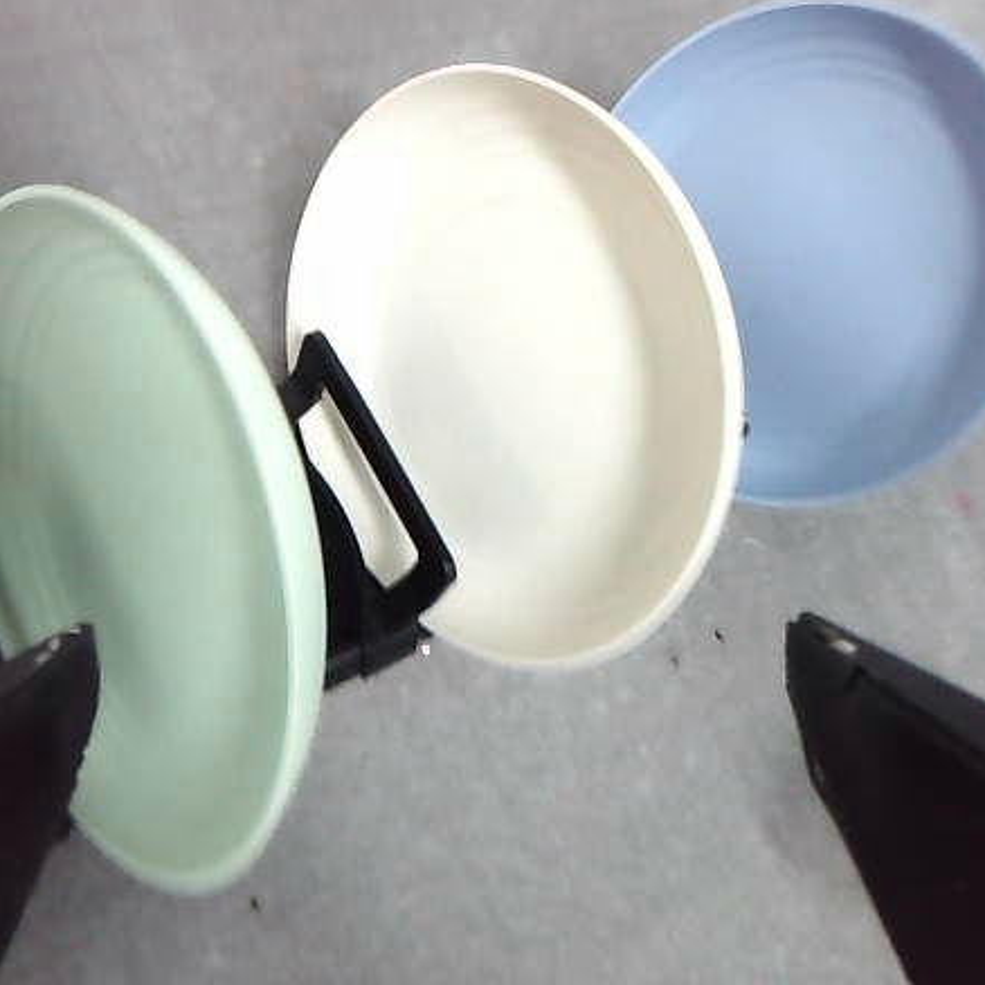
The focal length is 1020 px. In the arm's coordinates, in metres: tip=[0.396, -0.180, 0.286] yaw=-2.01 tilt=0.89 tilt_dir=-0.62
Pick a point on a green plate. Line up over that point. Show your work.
Green plate: pixel (122, 477)
Spot straight below the gripper: (287, 887)
Gap right in the image ≈ -0.066 m
Gap up in the image ≈ 0.103 m
Image right, in the arm's axes = (cos(yaw), sin(yaw)) = (cos(-2.01), sin(-2.01)) = (-0.425, -0.905)
Image up, in the arm's axes = (-sin(yaw), cos(yaw)) = (0.905, -0.425)
Move = gap right × image right + gap up × image up = -0.066 × (-0.425, -0.905) + 0.103 × (0.905, -0.425) = (0.121, 0.016) m
Target = tip + move = (0.396, -0.180) + (0.121, 0.016) = (0.517, -0.164) m
Distance to move = √(0.121² + 0.016²) = 0.122 m
Lined up to begin with (within 0.02 m)? 0.122 ≥ 0.02, so no
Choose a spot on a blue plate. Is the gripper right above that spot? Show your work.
Blue plate: pixel (862, 174)
Spot straight below the gripper: (287, 887)
Gap right in the image ≈ 0.194 m
Gap up in the image ≈ 0.245 m
Image right, in the arm's axes = (cos(yaw), sin(yaw)) = (cos(-2.01), sin(-2.01)) = (-0.425, -0.905)
Image up, in the arm's axes = (-sin(yaw), cos(yaw)) = (0.905, -0.425)
Move = gap right × image right + gap up × image up = 0.194 × (-0.425, -0.905) + 0.245 × (0.905, -0.425) = (0.139, -0.280) m
Target = tip + move = (0.396, -0.180) + (0.139, -0.280) = (0.535, -0.460) m
Distance to move = √(0.139² + (-0.280)²) = 0.313 m
Lined up (within 0.02 m)? 0.313 ≥ 0.02, so no
